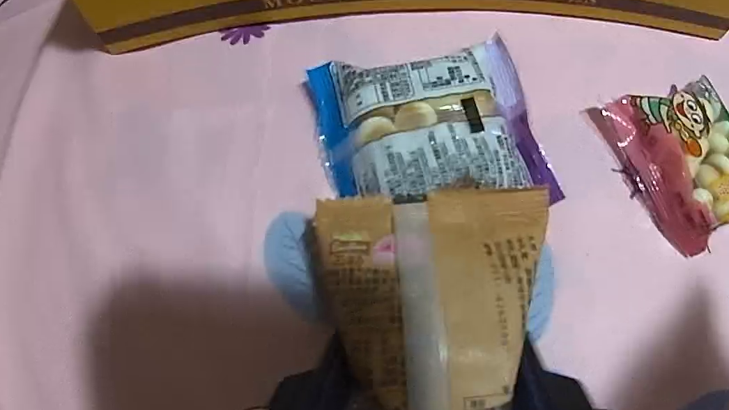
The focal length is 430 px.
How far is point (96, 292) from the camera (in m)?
0.126
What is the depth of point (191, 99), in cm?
15.2
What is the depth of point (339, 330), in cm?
10.8
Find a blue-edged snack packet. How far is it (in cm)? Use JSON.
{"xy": [403, 132], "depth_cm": 13.1}
